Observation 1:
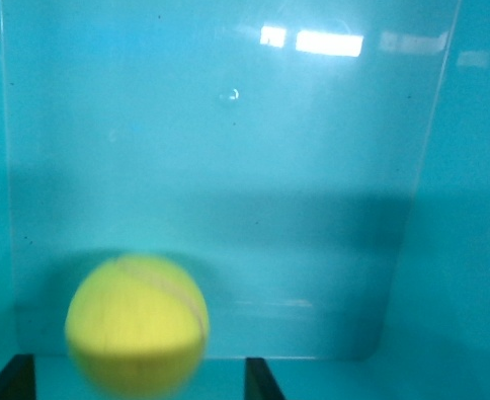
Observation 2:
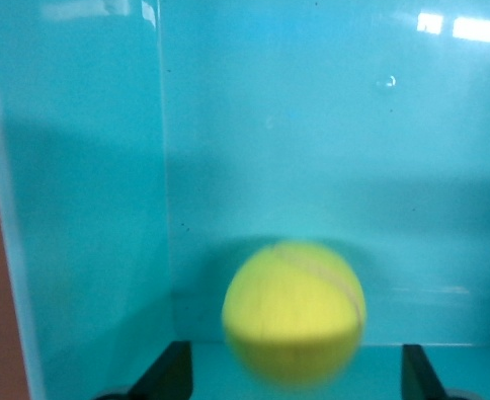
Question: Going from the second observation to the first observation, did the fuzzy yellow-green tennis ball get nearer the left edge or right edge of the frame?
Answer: left edge

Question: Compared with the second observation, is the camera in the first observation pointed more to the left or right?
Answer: right

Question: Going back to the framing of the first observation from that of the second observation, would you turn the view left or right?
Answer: right

